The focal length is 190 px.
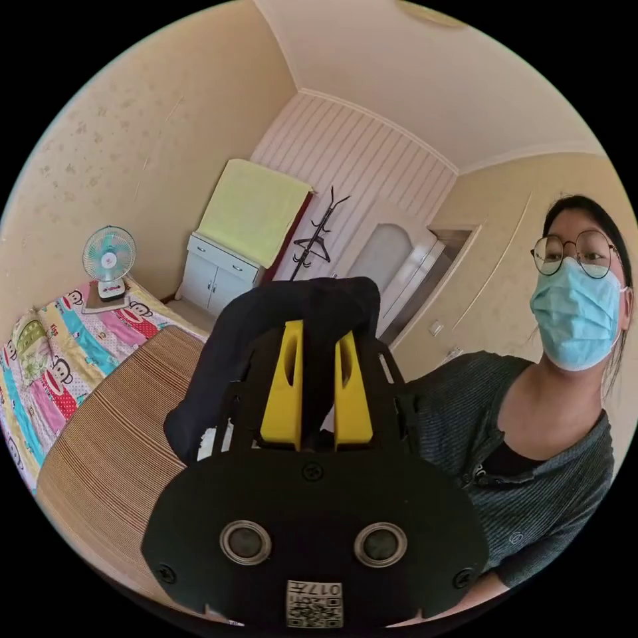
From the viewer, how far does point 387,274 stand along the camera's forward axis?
6.668 ft

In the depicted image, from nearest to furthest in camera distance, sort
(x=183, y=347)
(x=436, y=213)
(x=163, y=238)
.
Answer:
(x=183, y=347)
(x=163, y=238)
(x=436, y=213)

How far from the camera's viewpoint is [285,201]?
4.983 feet

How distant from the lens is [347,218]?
5.803ft

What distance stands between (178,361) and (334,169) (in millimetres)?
2147

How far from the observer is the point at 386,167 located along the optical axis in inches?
58.81

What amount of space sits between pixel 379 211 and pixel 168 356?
2.167m

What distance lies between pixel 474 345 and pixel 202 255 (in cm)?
226.0

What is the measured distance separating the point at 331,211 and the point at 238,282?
1.169m

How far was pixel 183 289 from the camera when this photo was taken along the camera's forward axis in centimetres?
175.6

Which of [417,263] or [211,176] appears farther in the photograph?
[417,263]

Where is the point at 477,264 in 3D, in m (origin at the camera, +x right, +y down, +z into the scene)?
(0.885, -0.343, 0.811)

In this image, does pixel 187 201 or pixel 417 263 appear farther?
pixel 417 263

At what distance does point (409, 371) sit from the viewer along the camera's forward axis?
1087mm

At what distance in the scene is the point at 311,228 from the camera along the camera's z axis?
1.805 meters

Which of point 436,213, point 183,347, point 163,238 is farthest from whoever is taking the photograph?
point 436,213

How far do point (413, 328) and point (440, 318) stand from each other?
0.869 feet

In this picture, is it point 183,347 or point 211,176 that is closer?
point 183,347

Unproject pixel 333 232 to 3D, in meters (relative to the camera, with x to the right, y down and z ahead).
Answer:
(0.116, -0.979, 1.832)

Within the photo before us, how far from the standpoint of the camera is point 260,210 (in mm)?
1543

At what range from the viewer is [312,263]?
1.951 metres

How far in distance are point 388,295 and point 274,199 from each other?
163.7 centimetres

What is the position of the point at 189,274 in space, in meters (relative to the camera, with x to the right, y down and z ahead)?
(-1.443, -0.543, 1.673)
